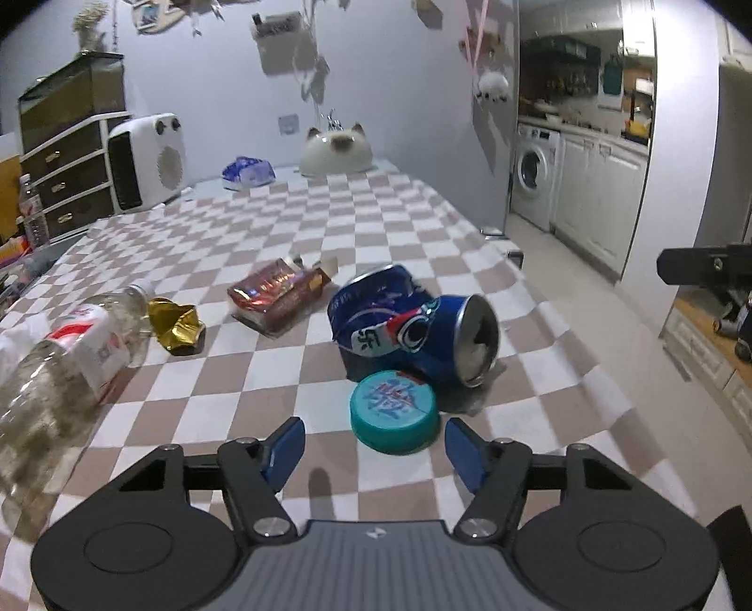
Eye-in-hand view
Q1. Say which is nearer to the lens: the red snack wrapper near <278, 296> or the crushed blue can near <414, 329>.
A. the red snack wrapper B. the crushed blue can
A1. B

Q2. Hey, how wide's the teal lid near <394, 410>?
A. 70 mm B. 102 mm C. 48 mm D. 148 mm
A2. C

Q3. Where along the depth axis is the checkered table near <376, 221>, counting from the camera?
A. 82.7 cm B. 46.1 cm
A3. B

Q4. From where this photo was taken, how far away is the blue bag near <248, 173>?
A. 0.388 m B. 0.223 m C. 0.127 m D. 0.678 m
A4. D

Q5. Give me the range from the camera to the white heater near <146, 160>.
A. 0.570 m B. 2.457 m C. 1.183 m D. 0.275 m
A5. A

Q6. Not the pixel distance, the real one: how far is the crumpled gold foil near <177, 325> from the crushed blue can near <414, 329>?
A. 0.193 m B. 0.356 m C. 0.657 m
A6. A

